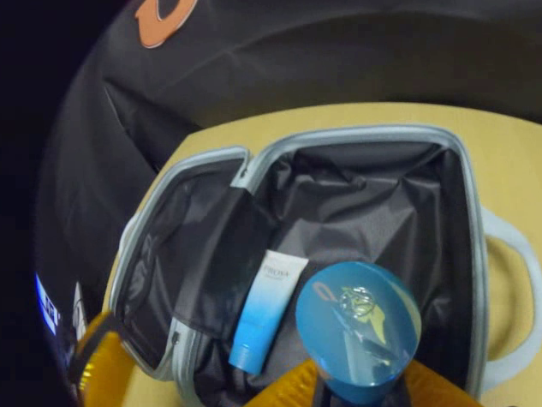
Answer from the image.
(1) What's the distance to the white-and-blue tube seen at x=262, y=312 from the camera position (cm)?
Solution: 24
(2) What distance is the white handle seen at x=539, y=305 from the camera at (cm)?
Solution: 15
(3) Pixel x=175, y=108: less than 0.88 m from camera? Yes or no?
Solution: Yes
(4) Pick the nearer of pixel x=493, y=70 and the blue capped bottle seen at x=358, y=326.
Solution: blue capped bottle seen at x=358, y=326
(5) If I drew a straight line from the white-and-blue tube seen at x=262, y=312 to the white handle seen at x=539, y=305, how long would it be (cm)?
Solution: 26
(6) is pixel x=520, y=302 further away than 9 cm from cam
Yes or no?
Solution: Yes
